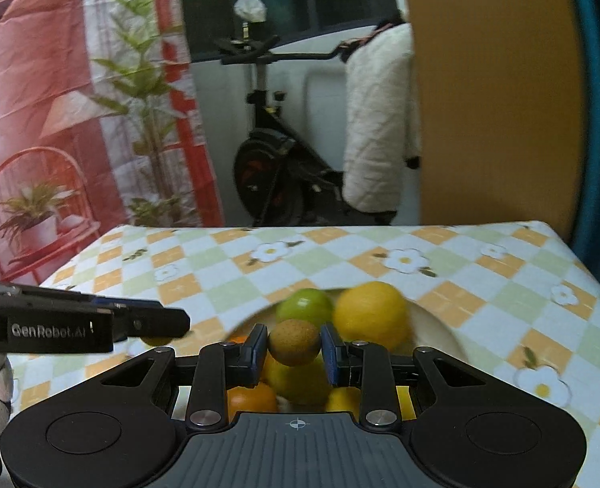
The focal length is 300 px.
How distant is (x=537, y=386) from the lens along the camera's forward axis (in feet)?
0.517

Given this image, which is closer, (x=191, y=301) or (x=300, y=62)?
(x=191, y=301)

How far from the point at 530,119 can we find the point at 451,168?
0.605 feet

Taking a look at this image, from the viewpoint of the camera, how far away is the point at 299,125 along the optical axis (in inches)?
56.27

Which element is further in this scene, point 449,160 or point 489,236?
point 449,160

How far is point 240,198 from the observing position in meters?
1.526

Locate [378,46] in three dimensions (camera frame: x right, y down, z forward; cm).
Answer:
(19.6, -49.7, 61.3)

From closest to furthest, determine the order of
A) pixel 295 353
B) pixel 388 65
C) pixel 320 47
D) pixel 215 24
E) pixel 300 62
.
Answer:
pixel 295 353
pixel 388 65
pixel 320 47
pixel 300 62
pixel 215 24

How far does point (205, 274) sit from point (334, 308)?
0.210 metres

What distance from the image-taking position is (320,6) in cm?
115.3

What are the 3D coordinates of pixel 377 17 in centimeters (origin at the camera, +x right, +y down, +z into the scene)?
(34.4, -100.5, 101.0)

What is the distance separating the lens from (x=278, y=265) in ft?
1.238

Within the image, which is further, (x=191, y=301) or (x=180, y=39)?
(x=180, y=39)

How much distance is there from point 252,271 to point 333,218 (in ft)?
2.667

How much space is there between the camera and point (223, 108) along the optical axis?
4.752ft

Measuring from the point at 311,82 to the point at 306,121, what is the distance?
20.4cm

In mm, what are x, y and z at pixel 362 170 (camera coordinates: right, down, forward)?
(159, -187, 734)

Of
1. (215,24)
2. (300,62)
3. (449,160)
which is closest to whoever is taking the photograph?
(449,160)

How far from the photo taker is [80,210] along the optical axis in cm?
81.1

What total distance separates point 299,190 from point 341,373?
1.163 meters

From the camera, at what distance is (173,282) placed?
373 millimetres

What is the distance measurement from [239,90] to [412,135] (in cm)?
116.0

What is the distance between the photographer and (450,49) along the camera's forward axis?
14.87 inches
